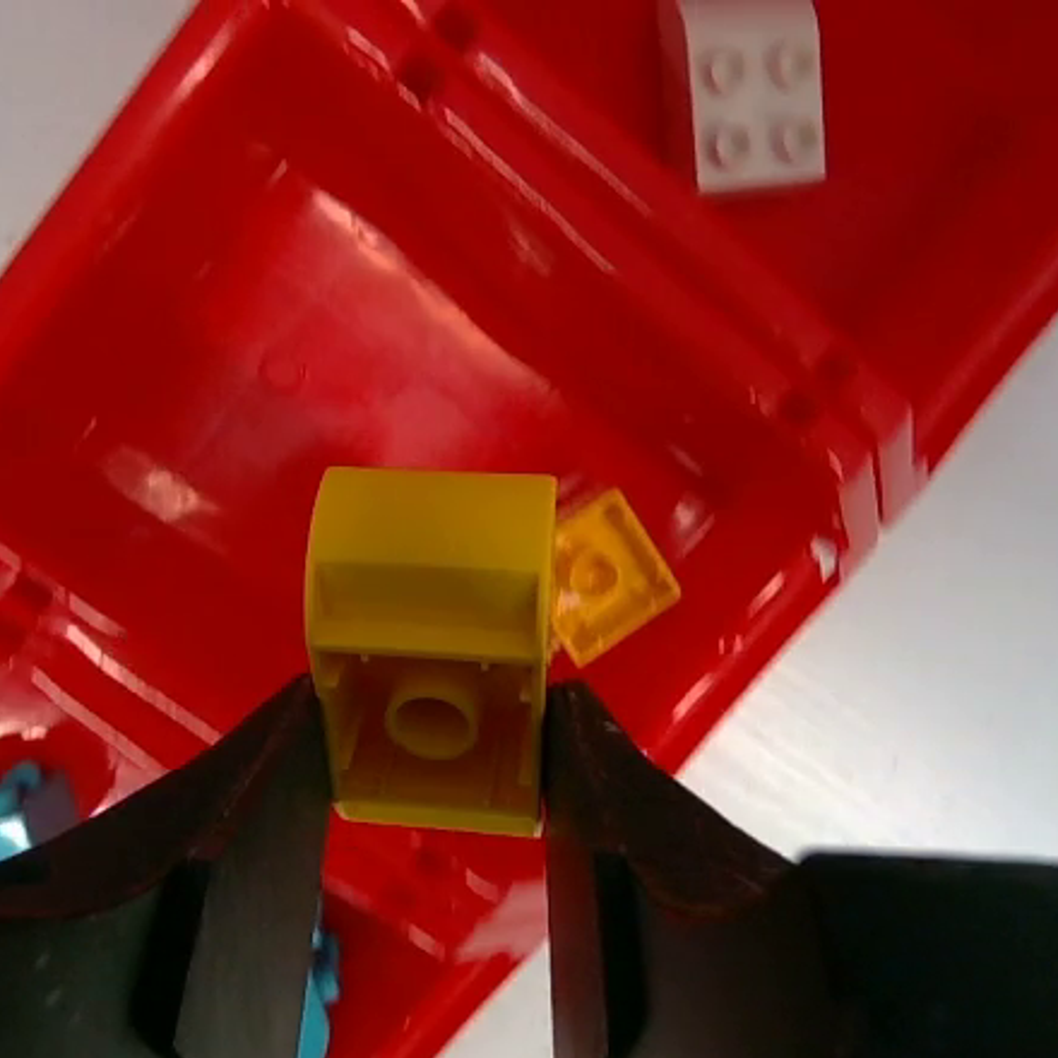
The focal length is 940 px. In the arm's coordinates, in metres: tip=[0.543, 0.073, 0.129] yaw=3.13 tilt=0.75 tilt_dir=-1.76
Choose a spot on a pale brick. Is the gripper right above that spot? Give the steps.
Pale brick: at (756, 97)
Going straight down, the gripper lands at: (430, 698)
Gap right in the picture ≈ 0.085 m
Gap up in the picture ≈ 0.120 m
Picture right, in the arm's axes = (cos(yaw), sin(yaw)) = (cos(3.13), sin(3.13)) = (-1.000, 0.012)
Picture up, in the arm's axes = (-sin(yaw), cos(yaw)) = (-0.012, -1.000)
Move = gap right × picture right + gap up × picture up = 0.085 × (-1.000, 0.012) + 0.120 × (-0.012, -1.000) = (-0.086, -0.119) m
Target = tip + move = (0.543, 0.073) + (-0.086, -0.119) = (0.457, -0.046) m
Distance to move = √((-0.086)² + (-0.119)²) = 0.147 m
Lined up (within 0.02 m)? 0.147 ≥ 0.02, so no
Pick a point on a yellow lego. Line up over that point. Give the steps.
Yellow lego: at (426, 645)
Going straight down, the gripper lands at: (430, 698)
Gap right in the picture ≈ -0.004 m
Gap up in the picture ≈ 0.014 m
Picture right, in the arm's axes = (cos(yaw), sin(yaw)) = (cos(3.13), sin(3.13)) = (-1.000, 0.012)
Picture up, in the arm's axes = (-sin(yaw), cos(yaw)) = (-0.012, -1.000)
Move = gap right × picture right + gap up × picture up = -0.004 × (-1.000, 0.012) + 0.014 × (-0.012, -1.000) = (0.004, -0.014) m
Target = tip + move = (0.543, 0.073) + (0.004, -0.014) = (0.547, 0.059) m
Distance to move = √(0.004² + (-0.014)²) = 0.015 m
Lined up before the move (within 0.02 m)? 0.015 < 0.02, so yes
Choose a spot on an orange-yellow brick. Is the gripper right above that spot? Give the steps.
Orange-yellow brick: at (607, 578)
Going straight down, the gripper lands at: (430, 698)
Gap right in the picture ≈ 0.053 m
Gap up in the picture ≈ 0.009 m
Picture right, in the arm's axes = (cos(yaw), sin(yaw)) = (cos(3.13), sin(3.13)) = (-1.000, 0.012)
Picture up, in the arm's axes = (-sin(yaw), cos(yaw)) = (-0.012, -1.000)
Move = gap right × picture right + gap up × picture up = 0.053 × (-1.000, 0.012) + 0.009 × (-0.012, -1.000) = (-0.053, -0.008) m
Target = tip + move = (0.543, 0.073) + (-0.053, -0.008) = (0.490, 0.065) m
Distance to move = √((-0.053)² + (-0.008)²) = 0.054 m
Lined up (within 0.02 m)? 0.054 ≥ 0.02, so no
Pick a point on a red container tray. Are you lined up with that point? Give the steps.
Red container tray: at (186, 313)
Going straight down, the gripper lands at: (430, 698)
Gap right in the picture ≈ -0.048 m
Gap up in the picture ≈ 0.072 m
Picture right, in the arm's axes = (cos(yaw), sin(yaw)) = (cos(3.13), sin(3.13)) = (-1.000, 0.012)
Picture up, in the arm's axes = (-sin(yaw), cos(yaw)) = (-0.012, -1.000)
Move = gap right × picture right + gap up × picture up = -0.048 × (-1.000, 0.012) + 0.072 × (-0.012, -1.000) = (0.047, -0.073) m
Target = tip + move = (0.543, 0.073) + (0.047, -0.073) = (0.590, 0.000) m
Distance to move = √(0.047² + (-0.073)²) = 0.087 m
Lined up (within 0.02 m)? 0.087 ≥ 0.02, so no
